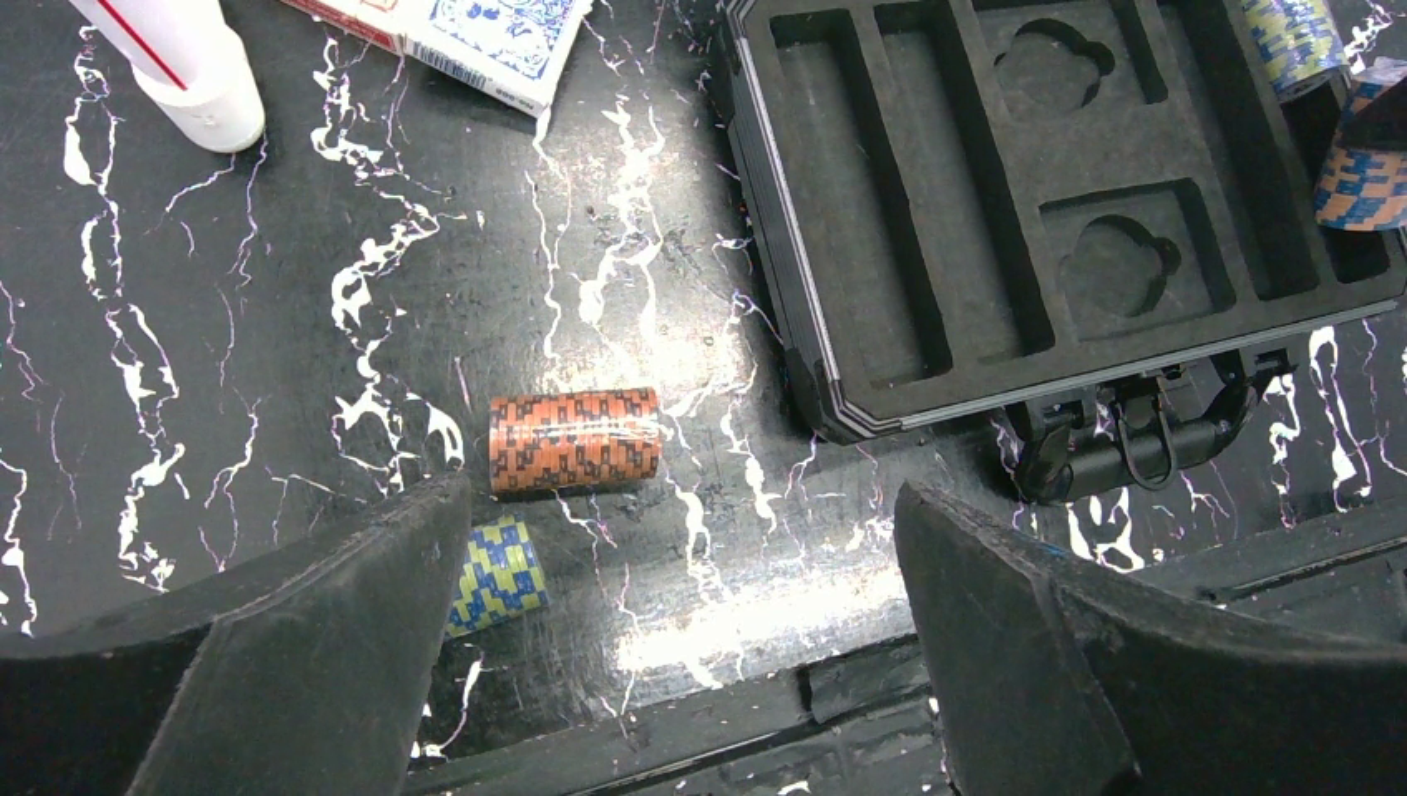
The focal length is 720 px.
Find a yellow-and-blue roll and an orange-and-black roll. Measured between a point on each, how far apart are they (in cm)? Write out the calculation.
Yellow-and-blue roll: pixel (498, 572), depth ~ 27.2 cm
Orange-and-black roll: pixel (574, 440), depth ~ 28.6 cm
Difference in the image plane ~ 5.7 cm
Depth difference = 28.6 - 27.2 = 1.4 cm
Distance = sqrt(difference in the image plane**2 + depth difference**2) = sqrt(5.7**2 + 1.4**2) = 5.9 cm
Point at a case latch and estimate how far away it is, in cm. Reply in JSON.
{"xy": [1129, 448], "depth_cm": 34.6}
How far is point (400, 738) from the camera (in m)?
0.115
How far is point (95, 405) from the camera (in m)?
0.290
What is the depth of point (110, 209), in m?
0.301
